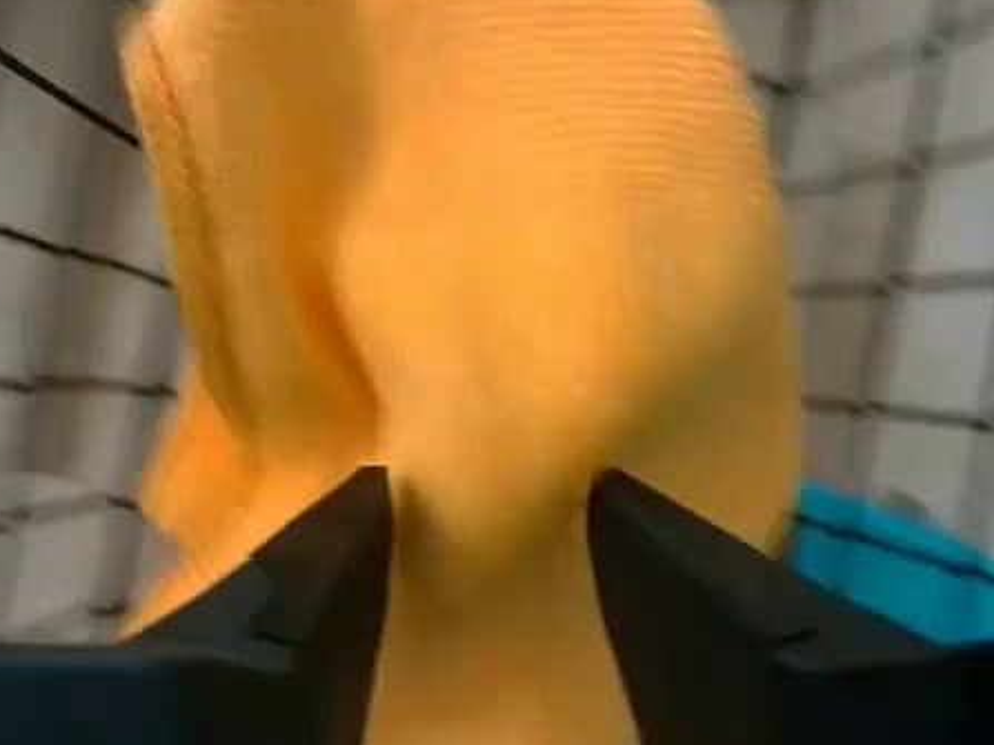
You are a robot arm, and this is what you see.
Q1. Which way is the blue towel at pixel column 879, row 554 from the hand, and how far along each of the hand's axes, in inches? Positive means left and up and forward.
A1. -4.8, -2.6, +3.4

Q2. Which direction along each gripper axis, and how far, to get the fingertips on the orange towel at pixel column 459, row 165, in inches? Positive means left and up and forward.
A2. +0.2, +1.9, +0.6

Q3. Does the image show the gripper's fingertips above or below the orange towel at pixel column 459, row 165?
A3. below

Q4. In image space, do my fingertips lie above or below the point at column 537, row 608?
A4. above

